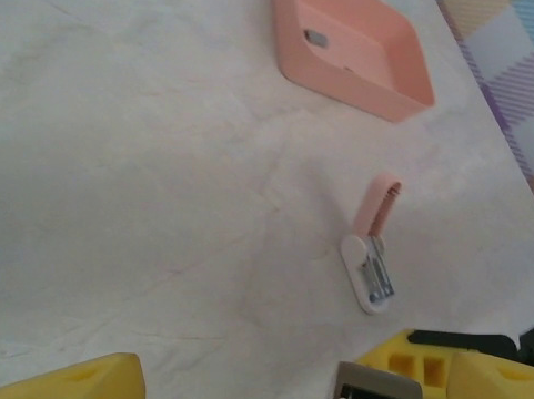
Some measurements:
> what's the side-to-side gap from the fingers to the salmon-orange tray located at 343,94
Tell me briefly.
I'd say 0.050 m to the right.
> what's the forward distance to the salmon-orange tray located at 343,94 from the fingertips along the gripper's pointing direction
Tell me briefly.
Roughly 0.362 m ahead of the tips.
